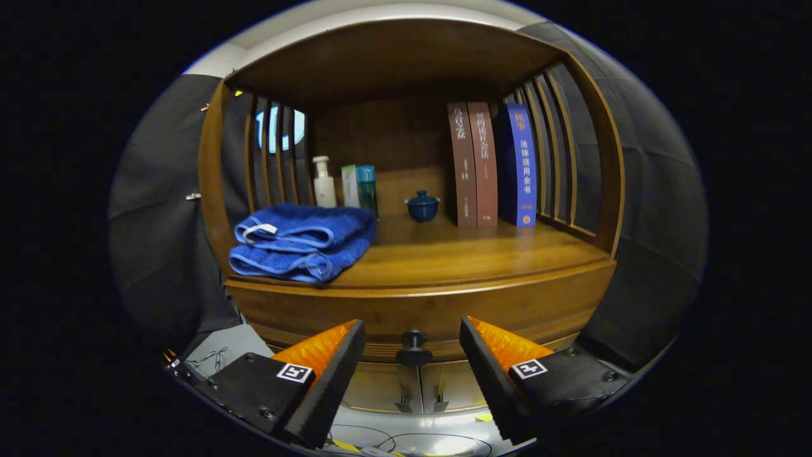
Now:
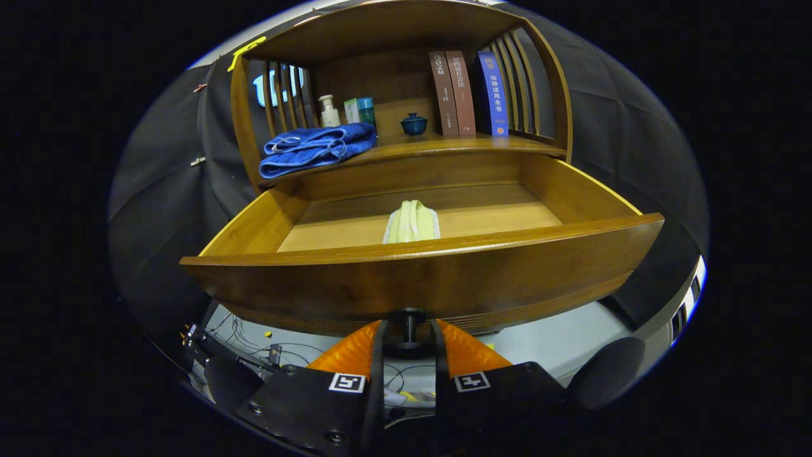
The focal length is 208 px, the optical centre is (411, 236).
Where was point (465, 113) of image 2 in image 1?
[486, 196]
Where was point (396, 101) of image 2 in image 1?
[404, 170]
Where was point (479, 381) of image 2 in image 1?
on the gripper
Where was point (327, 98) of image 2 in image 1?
[322, 160]
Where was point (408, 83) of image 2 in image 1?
[420, 145]
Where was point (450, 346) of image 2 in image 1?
on the gripper
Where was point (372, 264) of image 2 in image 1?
moved
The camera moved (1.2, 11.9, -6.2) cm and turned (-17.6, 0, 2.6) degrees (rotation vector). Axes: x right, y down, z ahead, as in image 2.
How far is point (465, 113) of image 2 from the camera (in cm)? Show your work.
Match in image 1: (486, 196)
Lens distortion: too large to triangulate
Depth by eye ≈ 36.6 cm
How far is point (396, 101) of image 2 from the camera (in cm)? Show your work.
Match in image 1: (404, 170)
Lens distortion: too large to triangulate
Depth by eye ≈ 47.5 cm
